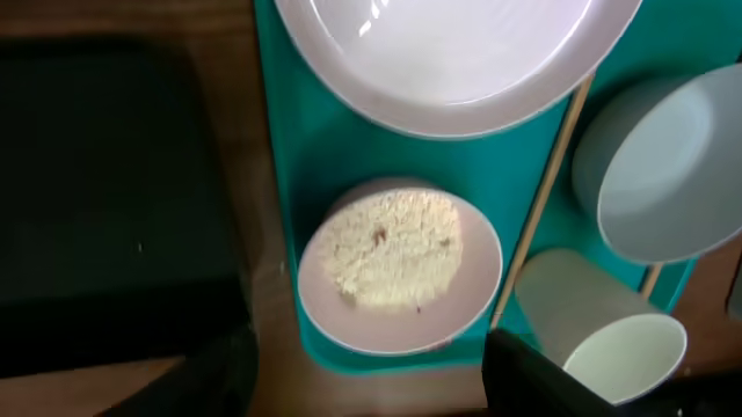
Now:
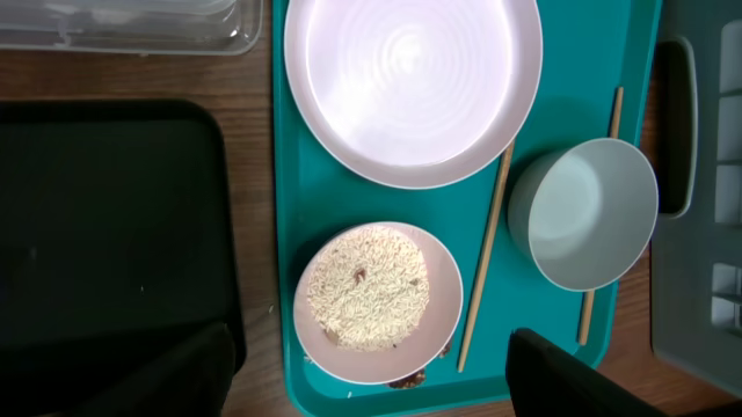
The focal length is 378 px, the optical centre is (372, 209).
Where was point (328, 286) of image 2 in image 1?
[343, 247]
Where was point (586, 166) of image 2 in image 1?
[701, 98]
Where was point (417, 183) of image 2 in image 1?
[455, 129]
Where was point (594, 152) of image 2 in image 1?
[722, 81]
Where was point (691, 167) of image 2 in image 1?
out of view
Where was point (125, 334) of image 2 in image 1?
[134, 289]
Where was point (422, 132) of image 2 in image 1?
[466, 55]
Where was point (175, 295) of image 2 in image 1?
[177, 254]
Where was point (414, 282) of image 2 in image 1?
[445, 242]
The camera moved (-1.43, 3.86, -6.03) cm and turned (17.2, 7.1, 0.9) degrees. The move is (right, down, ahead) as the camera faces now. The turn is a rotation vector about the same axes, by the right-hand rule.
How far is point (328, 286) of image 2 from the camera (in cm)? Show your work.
Same point in image 1: (343, 247)
Lens distortion: small
With the camera's turn undone = (343, 247) rotated by (-17.2, -7.1, -0.9) degrees = (292, 372)
Parallax in y = 372 - 286 = 86 px
Pixels from centre = 372 - 209 = 163 px
Depth = (focal length * move down - pixels from centre * move ahead) / parallax = (378 * 3.86 - 163 * (-6.03)) / 86 = (1459.08 - (-982.89)) / 86 = 2441.97 / 86 = 28.4 cm
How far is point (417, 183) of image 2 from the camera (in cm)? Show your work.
Same point in image 1: (455, 129)
Lens distortion: small
With the camera's turn undone = (455, 129) rotated by (-17.2, -7.1, -0.9) degrees = (405, 243)
Parallax in y = 243 - 183 = 60 px
Pixels from centre = 243 - 209 = 34 px
Depth = (focal length * move down - pixels from centre * move ahead) / parallax = (378 * 3.86 - 34 * (-6.03)) / 60 = (1459.08 - (-205.02)) / 60 = 1664.1 / 60 = 27.7 cm
